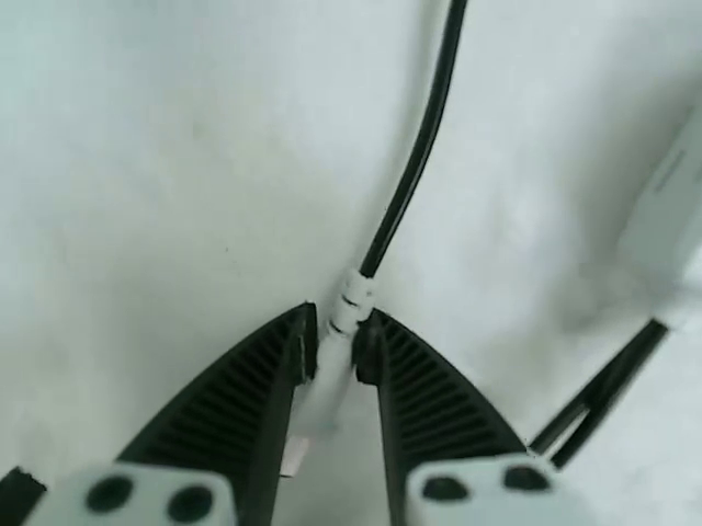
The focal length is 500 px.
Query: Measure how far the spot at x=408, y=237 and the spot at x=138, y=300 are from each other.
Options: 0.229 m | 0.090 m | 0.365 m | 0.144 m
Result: 0.090 m
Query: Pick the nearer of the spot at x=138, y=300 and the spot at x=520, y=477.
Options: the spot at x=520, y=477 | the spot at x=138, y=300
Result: the spot at x=520, y=477
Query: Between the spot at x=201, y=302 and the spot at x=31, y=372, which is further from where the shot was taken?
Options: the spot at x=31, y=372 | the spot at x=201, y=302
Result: the spot at x=31, y=372
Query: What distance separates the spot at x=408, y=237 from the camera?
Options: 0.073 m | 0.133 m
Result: 0.133 m
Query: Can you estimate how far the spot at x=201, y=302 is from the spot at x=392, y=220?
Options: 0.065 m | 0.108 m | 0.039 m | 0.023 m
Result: 0.065 m
